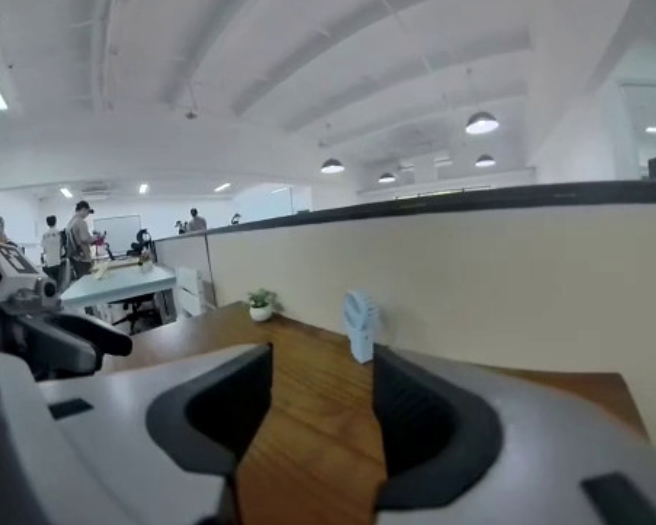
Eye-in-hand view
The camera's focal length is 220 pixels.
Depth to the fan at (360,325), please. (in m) 0.4 metres.
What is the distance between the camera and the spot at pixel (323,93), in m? 3.4 metres.
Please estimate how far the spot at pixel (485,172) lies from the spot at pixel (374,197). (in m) 2.9 metres.
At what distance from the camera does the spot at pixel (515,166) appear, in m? 3.7 metres.
